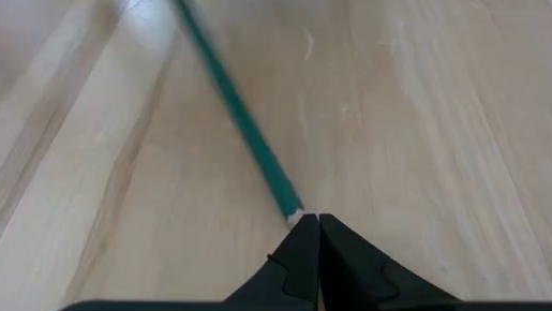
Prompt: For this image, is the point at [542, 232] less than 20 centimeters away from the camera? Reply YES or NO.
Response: YES

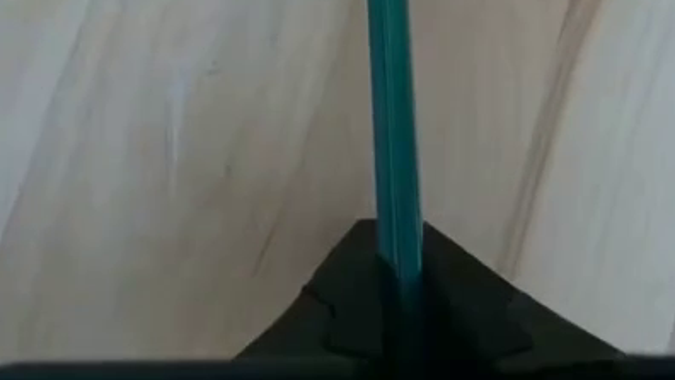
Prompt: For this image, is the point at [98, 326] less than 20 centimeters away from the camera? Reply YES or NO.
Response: YES

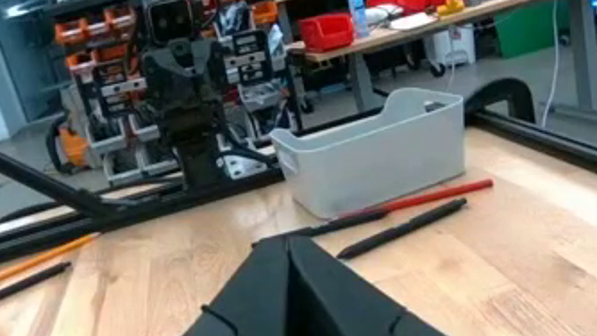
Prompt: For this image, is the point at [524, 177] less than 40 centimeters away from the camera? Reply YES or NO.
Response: NO

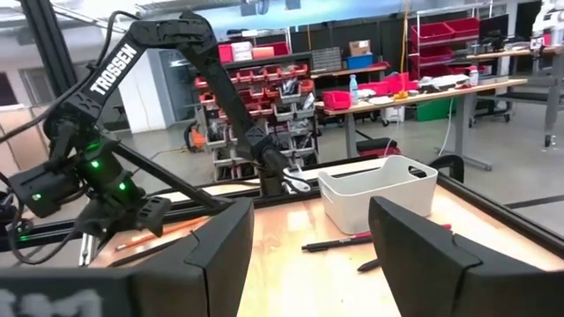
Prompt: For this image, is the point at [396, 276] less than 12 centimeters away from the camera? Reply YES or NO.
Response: YES

